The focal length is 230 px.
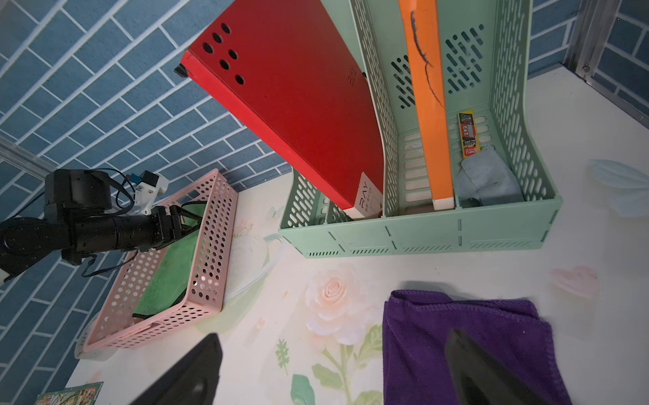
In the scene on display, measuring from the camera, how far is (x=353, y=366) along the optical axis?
0.945 ft

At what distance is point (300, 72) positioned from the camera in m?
0.27

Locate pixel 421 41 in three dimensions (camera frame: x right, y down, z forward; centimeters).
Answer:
(5.8, -9.6, 14.0)

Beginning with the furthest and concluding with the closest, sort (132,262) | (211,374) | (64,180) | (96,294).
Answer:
(96,294) → (132,262) → (64,180) → (211,374)

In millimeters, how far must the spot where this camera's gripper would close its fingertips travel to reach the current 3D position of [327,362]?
250

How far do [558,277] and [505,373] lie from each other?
0.886ft

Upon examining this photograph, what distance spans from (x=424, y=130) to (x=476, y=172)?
21.3 centimetres

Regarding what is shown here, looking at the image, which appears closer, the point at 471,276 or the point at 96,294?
the point at 471,276

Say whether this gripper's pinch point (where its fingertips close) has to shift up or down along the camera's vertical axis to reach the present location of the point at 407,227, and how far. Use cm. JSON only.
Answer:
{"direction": "up", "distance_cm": 2.8}

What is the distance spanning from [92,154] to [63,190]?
0.36 meters

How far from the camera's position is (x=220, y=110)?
49.4 cm

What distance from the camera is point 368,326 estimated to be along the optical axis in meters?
0.30

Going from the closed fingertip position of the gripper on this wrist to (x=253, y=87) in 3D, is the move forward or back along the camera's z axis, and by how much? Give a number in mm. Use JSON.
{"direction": "forward", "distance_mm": 120}

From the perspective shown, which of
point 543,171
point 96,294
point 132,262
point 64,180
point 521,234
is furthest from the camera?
point 96,294

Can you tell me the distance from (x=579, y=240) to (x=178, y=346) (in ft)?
2.06

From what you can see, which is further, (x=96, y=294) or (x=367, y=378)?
(x=96, y=294)

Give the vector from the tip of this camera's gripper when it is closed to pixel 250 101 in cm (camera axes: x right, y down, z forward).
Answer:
(-7.1, -14.3, 11.5)

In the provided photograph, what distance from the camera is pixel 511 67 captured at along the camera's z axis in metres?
0.29

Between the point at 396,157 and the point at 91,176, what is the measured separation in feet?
1.64

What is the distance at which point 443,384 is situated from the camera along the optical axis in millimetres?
236

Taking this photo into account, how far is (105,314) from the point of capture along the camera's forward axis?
456 millimetres

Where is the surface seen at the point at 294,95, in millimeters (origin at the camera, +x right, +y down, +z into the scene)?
(-36, -118, 253)

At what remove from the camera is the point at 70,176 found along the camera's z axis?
1.080ft

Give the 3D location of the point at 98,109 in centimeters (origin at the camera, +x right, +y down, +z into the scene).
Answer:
(-49.9, -20.2, 49.6)

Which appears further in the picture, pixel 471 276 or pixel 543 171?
pixel 471 276

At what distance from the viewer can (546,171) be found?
0.23 m

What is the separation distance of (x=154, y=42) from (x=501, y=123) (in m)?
0.60
